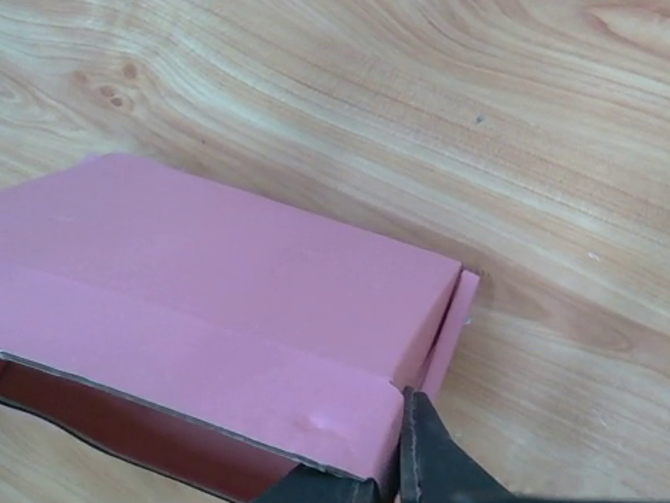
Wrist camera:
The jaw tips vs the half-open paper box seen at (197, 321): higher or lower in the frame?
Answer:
Lower.
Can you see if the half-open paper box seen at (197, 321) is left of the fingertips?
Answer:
Yes.
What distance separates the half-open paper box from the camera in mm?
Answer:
118 mm.
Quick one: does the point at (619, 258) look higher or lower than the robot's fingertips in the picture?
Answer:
Higher.
